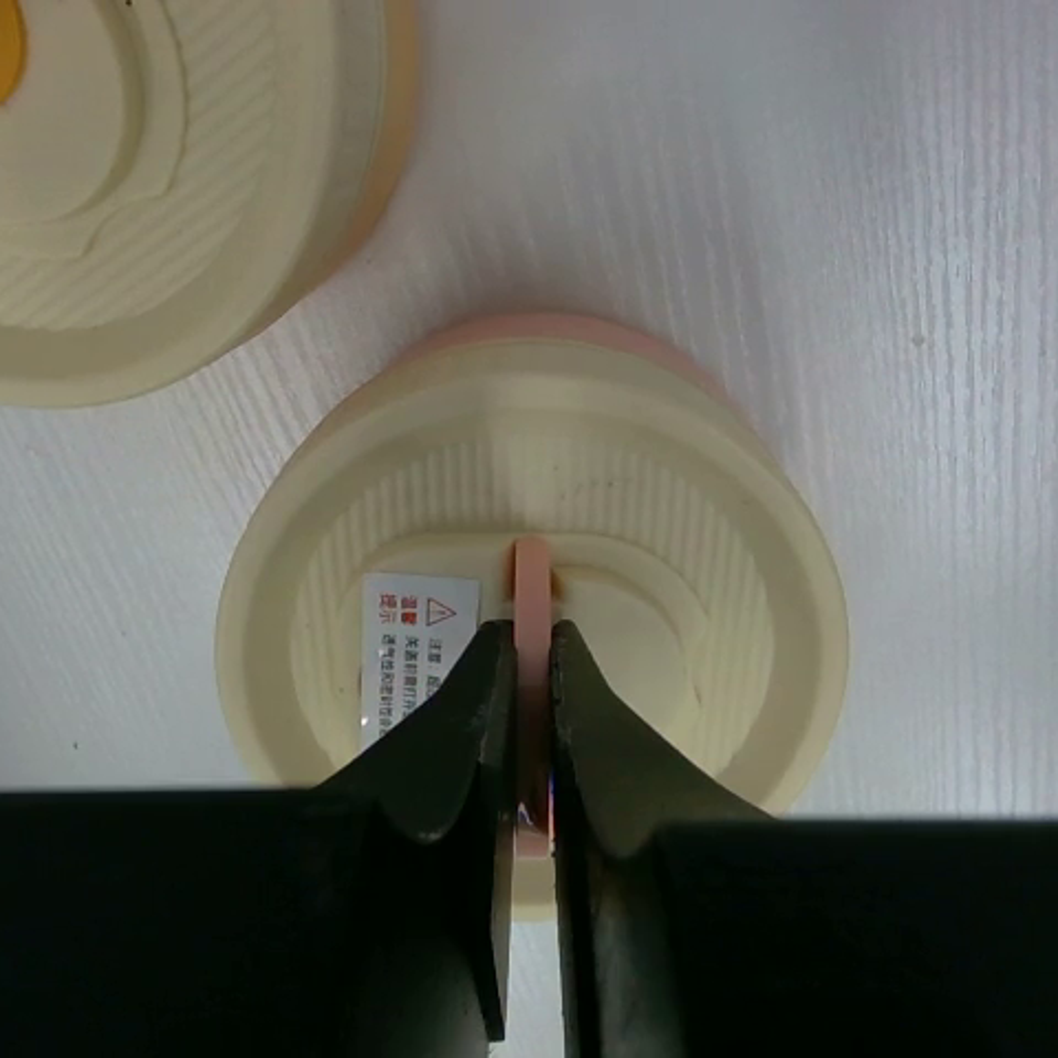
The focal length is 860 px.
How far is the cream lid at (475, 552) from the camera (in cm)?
15.2
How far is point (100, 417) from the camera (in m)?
0.21
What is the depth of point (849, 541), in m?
0.21
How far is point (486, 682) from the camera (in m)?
0.11
